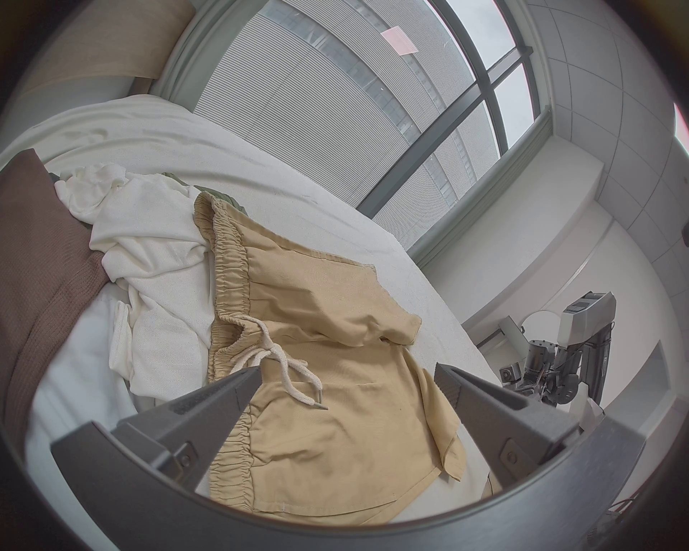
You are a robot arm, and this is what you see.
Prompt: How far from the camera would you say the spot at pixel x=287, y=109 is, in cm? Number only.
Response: 80.3

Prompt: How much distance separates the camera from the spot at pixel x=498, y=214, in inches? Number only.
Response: 63.5

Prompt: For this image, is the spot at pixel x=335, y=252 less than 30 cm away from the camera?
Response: Nope.

